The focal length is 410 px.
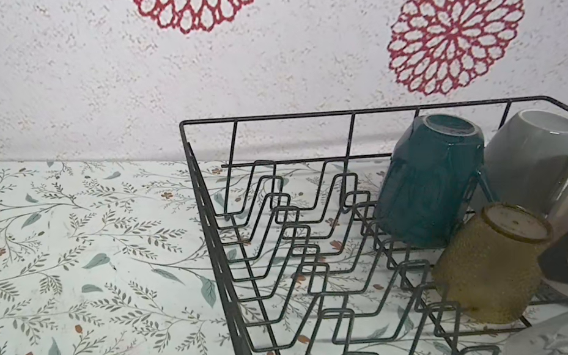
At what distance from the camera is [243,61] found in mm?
576

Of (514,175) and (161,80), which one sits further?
(161,80)

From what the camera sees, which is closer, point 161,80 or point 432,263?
point 432,263

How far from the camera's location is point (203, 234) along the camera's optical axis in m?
0.46

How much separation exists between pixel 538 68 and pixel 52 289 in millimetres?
694

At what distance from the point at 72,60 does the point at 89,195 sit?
177mm

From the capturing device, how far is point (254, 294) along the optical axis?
40.7 centimetres

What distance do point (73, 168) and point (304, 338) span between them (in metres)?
0.37

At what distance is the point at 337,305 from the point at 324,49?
0.33 metres

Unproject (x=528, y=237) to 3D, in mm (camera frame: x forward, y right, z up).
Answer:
(385, 182, -46)

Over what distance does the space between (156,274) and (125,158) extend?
256 millimetres

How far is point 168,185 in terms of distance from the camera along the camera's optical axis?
0.52m

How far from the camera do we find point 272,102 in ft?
2.03

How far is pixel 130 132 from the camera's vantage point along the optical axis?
1.910 feet

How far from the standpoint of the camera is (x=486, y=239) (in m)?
0.40

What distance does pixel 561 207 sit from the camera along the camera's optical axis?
0.46 meters

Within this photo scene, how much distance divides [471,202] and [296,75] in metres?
0.27

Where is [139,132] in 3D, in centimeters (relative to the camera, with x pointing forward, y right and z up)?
(58.6, -21.7, 6.4)

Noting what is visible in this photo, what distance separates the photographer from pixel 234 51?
0.57 metres

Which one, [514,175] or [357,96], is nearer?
[514,175]

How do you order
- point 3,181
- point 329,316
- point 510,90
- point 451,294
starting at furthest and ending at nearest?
1. point 510,90
2. point 3,181
3. point 451,294
4. point 329,316

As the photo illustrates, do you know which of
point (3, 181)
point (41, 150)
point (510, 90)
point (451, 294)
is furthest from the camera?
point (510, 90)

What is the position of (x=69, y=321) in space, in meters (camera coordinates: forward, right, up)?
(0.341, -0.198, -0.126)
